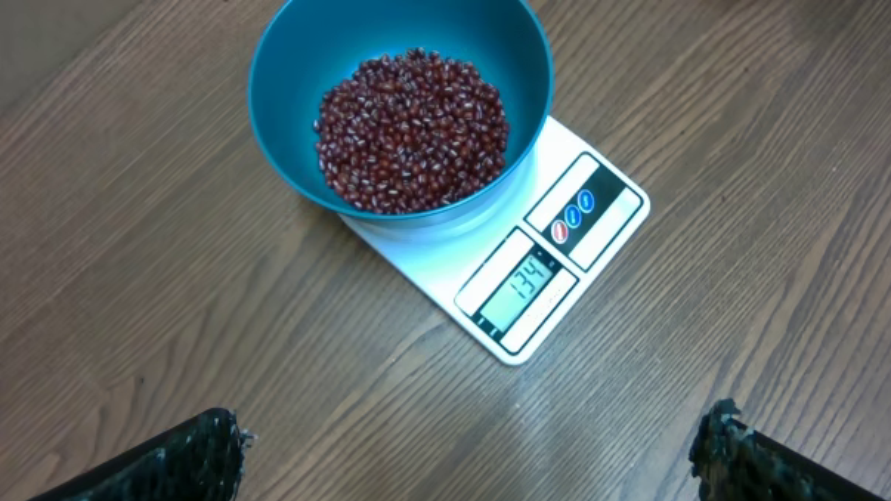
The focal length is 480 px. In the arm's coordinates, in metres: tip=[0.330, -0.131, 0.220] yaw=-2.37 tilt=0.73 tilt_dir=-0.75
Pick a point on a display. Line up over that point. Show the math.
Display: at (520, 288)
Where the gripper would land: (487, 413)
Gap right in the image ≈ 0.022 m
Gap up in the image ≈ 0.079 m
Image right, in the arm's axes = (cos(yaw), sin(yaw)) = (cos(-2.37), sin(-2.37)) = (-0.717, -0.697)
Image up, in the arm's axes = (-sin(yaw), cos(yaw)) = (0.697, -0.717)
Move = gap right × image right + gap up × image up = 0.022 × (-0.717, -0.697) + 0.079 × (0.697, -0.717) = (0.039, -0.072) m
Target = tip + move = (0.330, -0.131) + (0.039, -0.072) = (0.369, -0.203) m
Distance to move = √(0.039² + (-0.072)²) = 0.082 m
Lined up already (within 0.02 m)? 0.082 ≥ 0.02, so no
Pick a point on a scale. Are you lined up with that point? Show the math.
Scale: at (507, 263)
Where the gripper would land: (487, 413)
Gap right in the image ≈ 0.014 m
Gap up in the image ≈ 0.095 m
Image right, in the arm's axes = (cos(yaw), sin(yaw)) = (cos(-2.37), sin(-2.37)) = (-0.717, -0.697)
Image up, in the arm's axes = (-sin(yaw), cos(yaw)) = (0.697, -0.717)
Move = gap right × image right + gap up × image up = 0.014 × (-0.717, -0.697) + 0.095 × (0.697, -0.717) = (0.056, -0.078) m
Target = tip + move = (0.330, -0.131) + (0.056, -0.078) = (0.386, -0.209) m
Distance to move = √(0.056² + (-0.078)²) = 0.096 m
Lined up (within 0.02 m)? 0.096 ≥ 0.02, so no
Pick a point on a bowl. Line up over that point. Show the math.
Bowl: at (327, 34)
Where the gripper would land: (487, 413)
Gap right in the image ≈ -0.099 m
Gap up in the image ≈ 0.229 m
Image right, in the arm's axes = (cos(yaw), sin(yaw)) = (cos(-2.37), sin(-2.37)) = (-0.717, -0.697)
Image up, in the arm's axes = (-sin(yaw), cos(yaw)) = (0.697, -0.717)
Move = gap right × image right + gap up × image up = -0.099 × (-0.717, -0.697) + 0.229 × (0.697, -0.717) = (0.231, -0.095) m
Target = tip + move = (0.330, -0.131) + (0.231, -0.095) = (0.561, -0.226) m
Distance to move = √(0.231² + (-0.095)²) = 0.250 m
Lined up already (within 0.02 m)? 0.250 ≥ 0.02, so no
